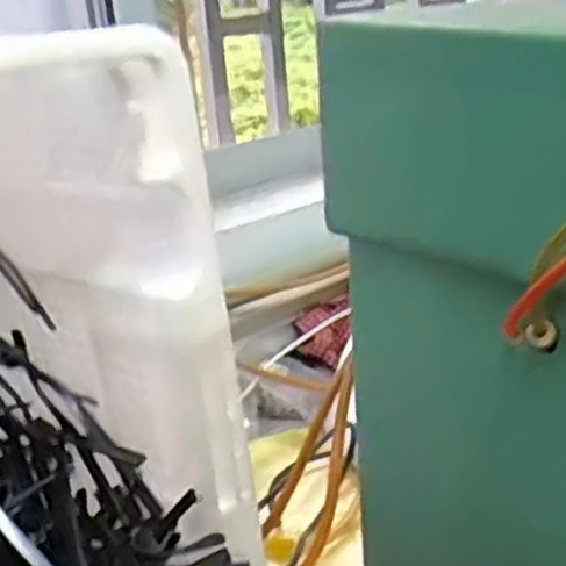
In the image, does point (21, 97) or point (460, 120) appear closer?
point (460, 120)

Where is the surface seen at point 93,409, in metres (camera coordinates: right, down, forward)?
(-0.110, 0.076, 0.529)

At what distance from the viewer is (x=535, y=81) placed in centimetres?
37.5

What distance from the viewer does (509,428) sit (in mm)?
467

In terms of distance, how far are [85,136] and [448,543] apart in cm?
31.6

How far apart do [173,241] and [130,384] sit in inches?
3.73

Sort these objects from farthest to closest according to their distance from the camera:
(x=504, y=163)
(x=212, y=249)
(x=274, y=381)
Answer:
(x=274, y=381) → (x=212, y=249) → (x=504, y=163)

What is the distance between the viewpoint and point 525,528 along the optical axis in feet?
1.580

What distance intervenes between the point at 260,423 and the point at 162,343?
470 mm

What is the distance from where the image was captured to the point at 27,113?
48.0 centimetres

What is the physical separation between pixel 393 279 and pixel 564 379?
0.368 feet

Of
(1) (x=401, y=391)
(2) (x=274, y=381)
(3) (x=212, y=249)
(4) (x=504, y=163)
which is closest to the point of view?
(4) (x=504, y=163)

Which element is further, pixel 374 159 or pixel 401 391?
pixel 401 391

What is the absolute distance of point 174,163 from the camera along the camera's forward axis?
441 millimetres

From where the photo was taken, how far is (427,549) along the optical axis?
1.770 ft

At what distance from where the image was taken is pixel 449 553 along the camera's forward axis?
1.729 ft

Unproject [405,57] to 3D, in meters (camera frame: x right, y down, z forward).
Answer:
(0.061, -0.111, 0.431)

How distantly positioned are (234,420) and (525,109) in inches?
9.22

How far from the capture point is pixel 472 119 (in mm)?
412

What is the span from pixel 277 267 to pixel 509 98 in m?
0.622

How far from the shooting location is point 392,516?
0.555m

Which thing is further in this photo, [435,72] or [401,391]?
[401,391]

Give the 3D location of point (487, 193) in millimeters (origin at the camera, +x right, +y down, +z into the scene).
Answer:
(101, -44, 420)
